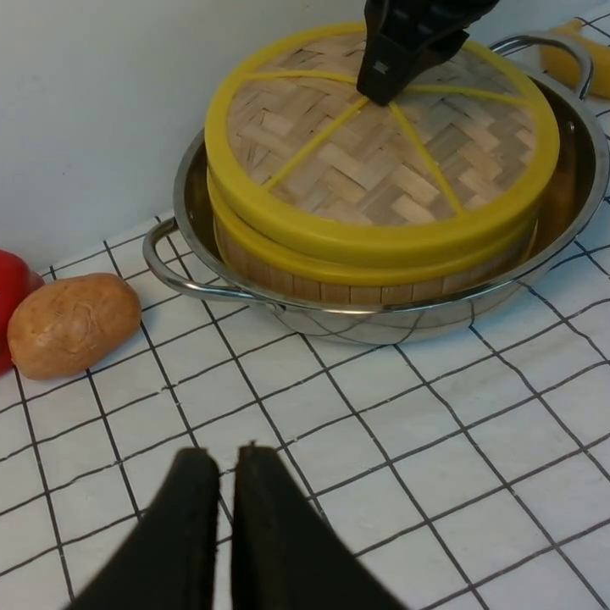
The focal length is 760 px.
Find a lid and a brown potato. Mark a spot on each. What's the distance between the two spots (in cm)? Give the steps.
Lid: pixel (372, 185), depth ≈ 44.9 cm
Brown potato: pixel (74, 318), depth ≈ 48.7 cm
Offset in the image plane ≈ 19.8 cm
Depth offset = 48.7 - 44.9 = 3.8 cm
Total distance = √(offset in the image plane² + depth offset²) = √(19.8² + 3.8²) = 20.2 cm
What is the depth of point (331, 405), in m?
0.465
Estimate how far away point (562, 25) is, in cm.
68.8
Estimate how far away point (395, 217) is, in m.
0.433
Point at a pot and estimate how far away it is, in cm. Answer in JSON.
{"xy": [372, 324], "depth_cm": 44.7}
